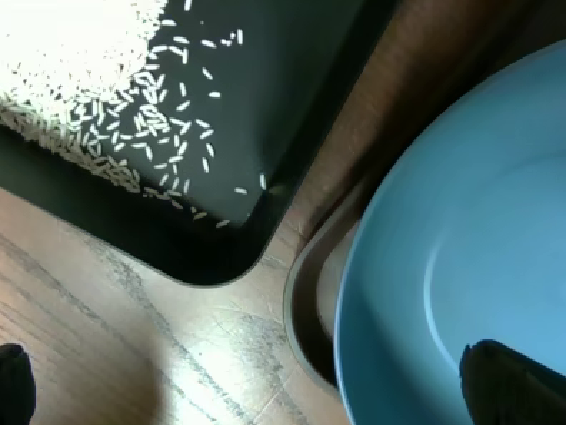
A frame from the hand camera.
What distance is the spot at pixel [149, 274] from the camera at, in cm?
Around 21.5 centimetres.
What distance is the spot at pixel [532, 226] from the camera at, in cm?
Around 19.8 centimetres.
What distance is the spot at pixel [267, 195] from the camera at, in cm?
Around 20.0 centimetres.
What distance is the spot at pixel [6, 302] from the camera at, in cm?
Around 22.2 centimetres.
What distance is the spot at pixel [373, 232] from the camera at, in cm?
Around 17.2 centimetres.
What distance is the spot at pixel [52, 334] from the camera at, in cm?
Around 22.5 centimetres.
